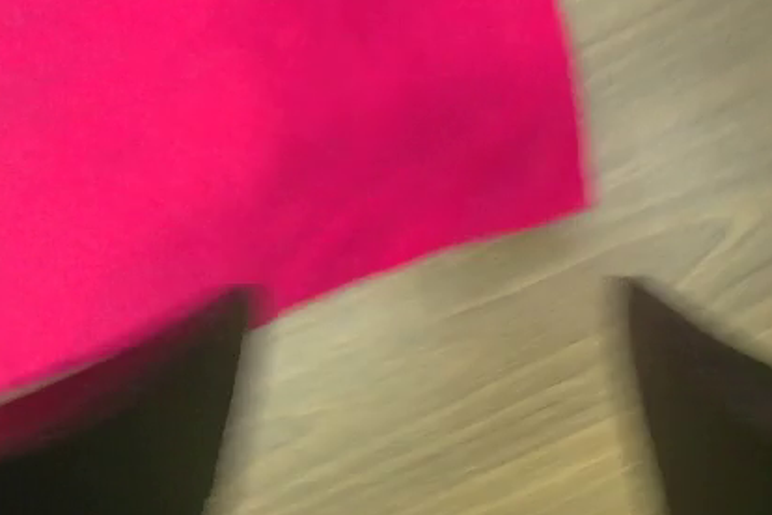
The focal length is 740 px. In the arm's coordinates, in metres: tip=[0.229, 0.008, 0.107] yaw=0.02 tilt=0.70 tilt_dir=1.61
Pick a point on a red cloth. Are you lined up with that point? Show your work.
Red cloth: at (209, 28)
Where the gripper would land if it went straight down: (450, 219)
Offset right in the image ≈ -0.071 m
Offset up in the image ≈ 0.059 m
Image right, in the arm's axes = (cos(yaw), sin(yaw)) = (cos(0.02), sin(0.02)) = (1.000, 0.020)
Image up, in the arm's axes = (-sin(yaw), cos(yaw)) = (-0.020, 1.000)
Move = offset right × image right + offset up × image up = -0.071 × (1.000, 0.020) + 0.059 × (-0.020, 1.000) = (-0.072, 0.058) m
Target = tip + move = (0.229, 0.008) + (-0.072, 0.058) = (0.157, 0.066) m
Length of the move = √((-0.072)² + 0.058²) = 0.092 m
Lined up (within 0.02 m)? 0.092 ≥ 0.02, so no
